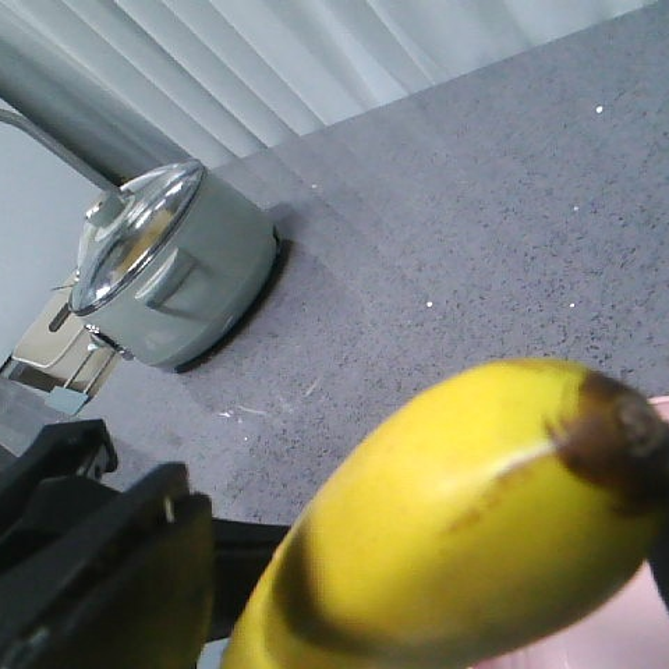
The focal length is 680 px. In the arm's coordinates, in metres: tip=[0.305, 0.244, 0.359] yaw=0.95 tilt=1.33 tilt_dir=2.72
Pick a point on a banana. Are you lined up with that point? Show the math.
Banana: pixel (481, 516)
Going straight down, the gripper lands at: (425, 506)
Gap right in the image ~ 0.021 m
Gap up in the image ~ -0.021 m
Image right, in the arm's axes = (cos(yaw), sin(yaw)) = (cos(0.95), sin(0.95)) = (0.582, 0.813)
Image up, in the arm's axes = (-sin(yaw), cos(yaw)) = (-0.813, 0.582)
Move = gap right * image right + gap up * image up = 0.021 * (0.582, 0.813) + (-0.021) * (-0.813, 0.582) = (0.029, 0.005) m
Goal = tip + move = (0.305, 0.244) + (0.029, 0.005) = (0.334, 0.249) m
Distance to move = sqrt(0.029**2 + 0.005**2) = 0.029 m
Lined up (within 0.02 m)? 0.029 >= 0.02, so no
